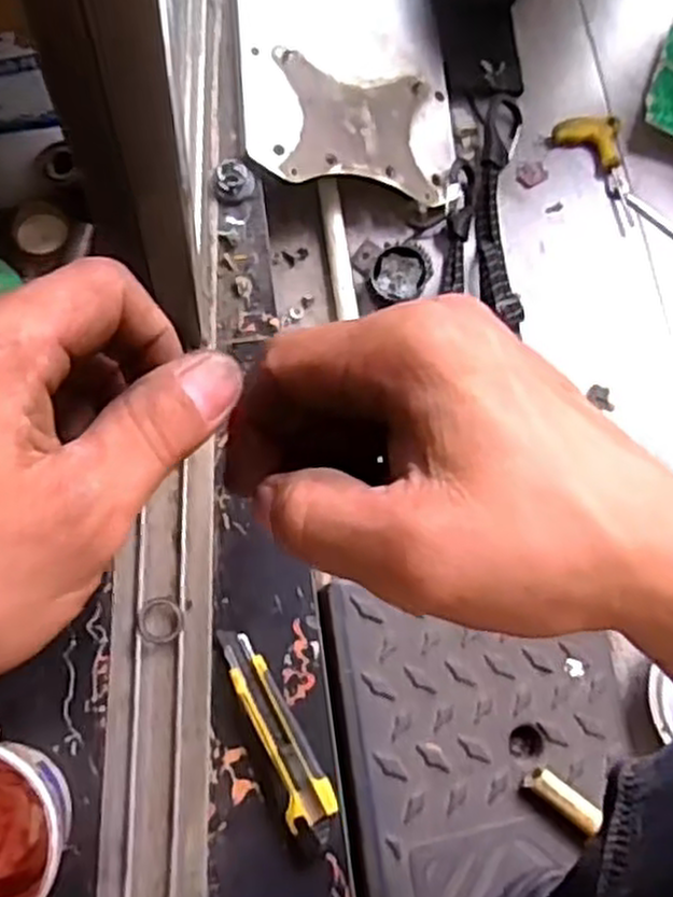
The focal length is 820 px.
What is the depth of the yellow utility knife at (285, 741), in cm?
61.4
